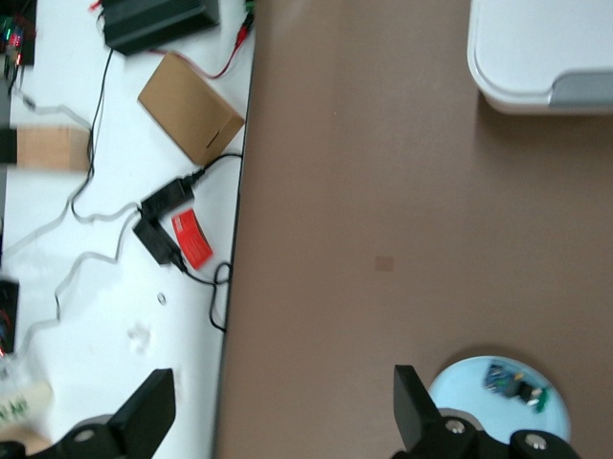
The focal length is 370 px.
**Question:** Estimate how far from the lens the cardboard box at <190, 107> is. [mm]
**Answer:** 691 mm

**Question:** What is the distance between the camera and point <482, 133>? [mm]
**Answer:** 548 mm

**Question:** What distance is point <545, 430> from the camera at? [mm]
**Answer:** 525 mm

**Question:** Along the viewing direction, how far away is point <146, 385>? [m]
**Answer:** 0.132 m

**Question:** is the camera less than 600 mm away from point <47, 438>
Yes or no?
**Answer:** No

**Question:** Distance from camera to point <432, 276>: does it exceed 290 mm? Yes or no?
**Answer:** Yes

